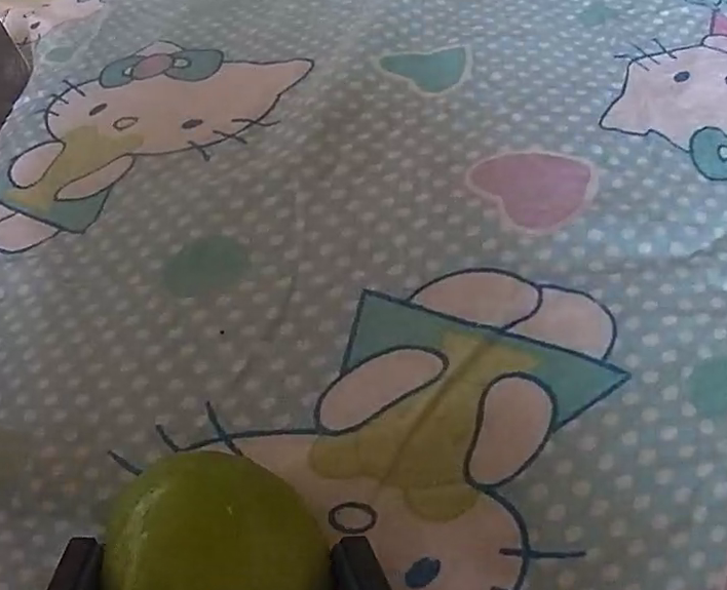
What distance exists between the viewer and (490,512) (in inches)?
4.71

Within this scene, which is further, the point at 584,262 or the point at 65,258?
the point at 65,258

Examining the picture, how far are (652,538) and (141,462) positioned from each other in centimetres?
11.3

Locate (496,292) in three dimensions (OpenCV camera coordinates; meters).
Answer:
(0.032, -0.001, 0.148)

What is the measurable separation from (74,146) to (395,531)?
17.3cm

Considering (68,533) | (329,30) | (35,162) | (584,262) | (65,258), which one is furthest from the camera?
(329,30)

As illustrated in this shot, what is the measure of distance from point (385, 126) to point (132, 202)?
8.0cm

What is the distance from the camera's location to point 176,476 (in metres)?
0.106

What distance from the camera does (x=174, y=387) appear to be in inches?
5.66

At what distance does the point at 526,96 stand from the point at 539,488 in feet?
0.400

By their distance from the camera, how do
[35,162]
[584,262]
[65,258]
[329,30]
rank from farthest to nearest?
[329,30] > [35,162] > [65,258] > [584,262]

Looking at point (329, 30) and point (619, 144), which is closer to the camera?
point (619, 144)

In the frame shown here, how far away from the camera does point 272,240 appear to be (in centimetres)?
16.6

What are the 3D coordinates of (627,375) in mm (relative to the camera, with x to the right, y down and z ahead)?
(59, 15, 131)

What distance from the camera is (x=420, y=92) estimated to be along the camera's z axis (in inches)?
7.71

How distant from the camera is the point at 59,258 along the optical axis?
171 millimetres

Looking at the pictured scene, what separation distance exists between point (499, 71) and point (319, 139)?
66 millimetres

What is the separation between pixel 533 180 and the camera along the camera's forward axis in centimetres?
16.7

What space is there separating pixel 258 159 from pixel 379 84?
0.049 m

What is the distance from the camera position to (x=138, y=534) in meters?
0.097

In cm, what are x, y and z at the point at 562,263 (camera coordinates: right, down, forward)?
(4.9, -0.9, 15.1)

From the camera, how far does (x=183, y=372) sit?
146 mm

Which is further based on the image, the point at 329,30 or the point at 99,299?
the point at 329,30
